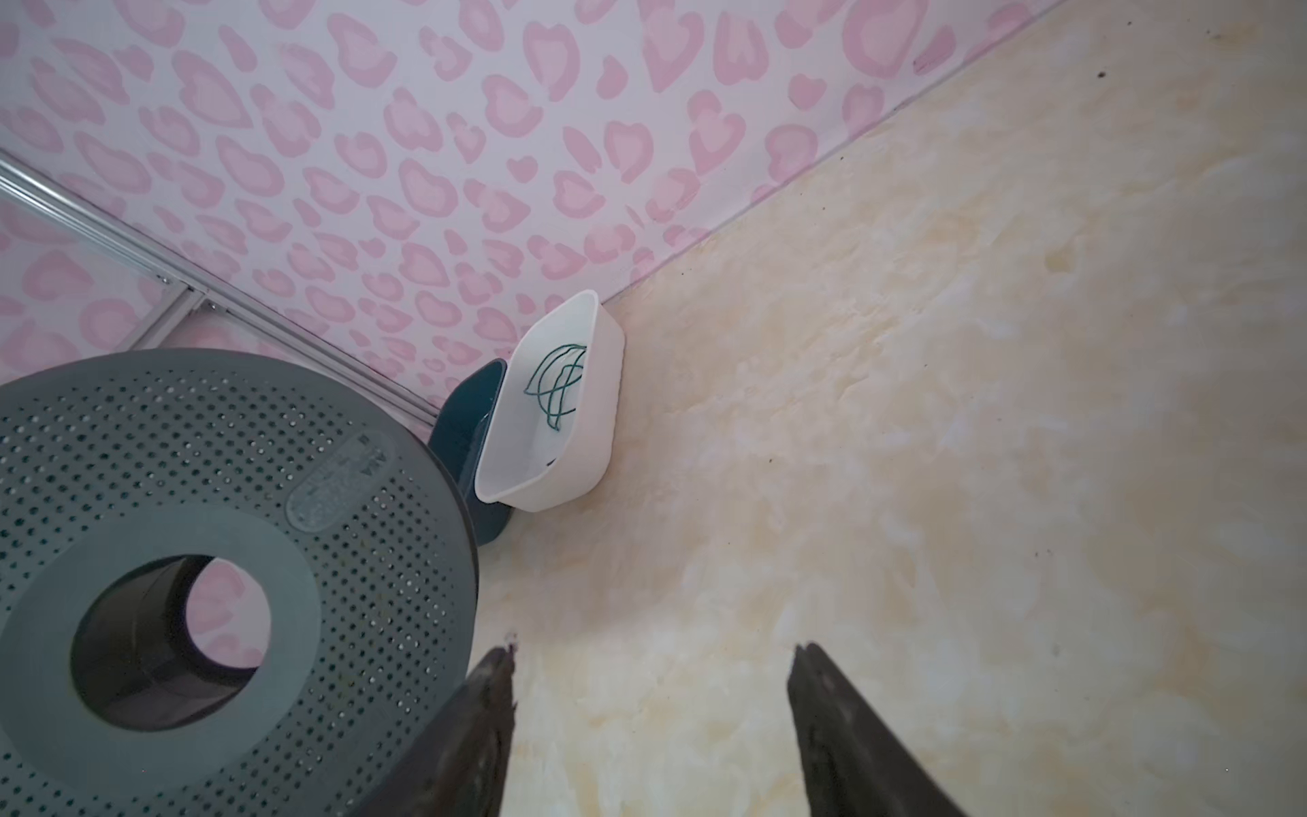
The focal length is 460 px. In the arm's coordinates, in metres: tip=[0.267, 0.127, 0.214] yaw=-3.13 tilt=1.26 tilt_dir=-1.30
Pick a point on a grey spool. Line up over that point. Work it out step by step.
Grey spool: pixel (170, 452)
Spot straight below the gripper: (924, 754)
Error right in the image ≈ -0.148 m
Error up in the image ≈ 0.075 m
Image right, in the arm's axes = (cos(yaw), sin(yaw)) = (cos(-3.13), sin(-3.13)) = (-1.000, -0.012)
Image up, in the arm's axes = (-sin(yaw), cos(yaw)) = (0.012, -1.000)
Move = error right · image right + error up · image up = -0.148 · (-1.000, -0.012) + 0.075 · (0.012, -1.000) = (0.149, -0.073) m
Goal = tip + move = (0.267, 0.127) + (0.149, -0.073) = (0.416, 0.054) m
Length of the move = √(0.149² + (-0.073)²) = 0.166 m
Already lined up (within 0.02 m)? 0.166 ≥ 0.02, so no
